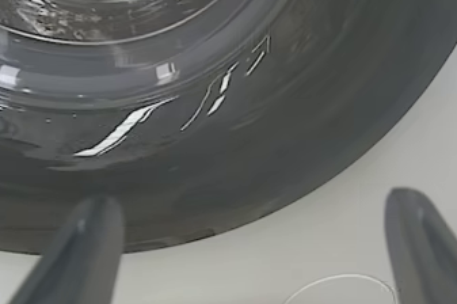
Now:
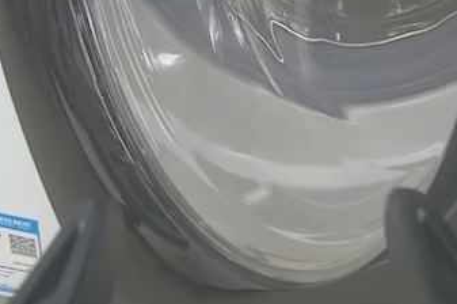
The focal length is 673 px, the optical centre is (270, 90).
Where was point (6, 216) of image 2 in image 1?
out of view
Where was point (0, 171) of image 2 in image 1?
out of view
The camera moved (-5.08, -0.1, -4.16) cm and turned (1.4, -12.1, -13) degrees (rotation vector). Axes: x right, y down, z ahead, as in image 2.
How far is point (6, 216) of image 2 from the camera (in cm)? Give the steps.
In image 1: out of view, so can't triangulate
Depth by eye ≈ 59.4 cm
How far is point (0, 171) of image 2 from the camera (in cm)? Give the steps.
In image 1: out of view, so can't triangulate
Depth by eye ≈ 56.6 cm
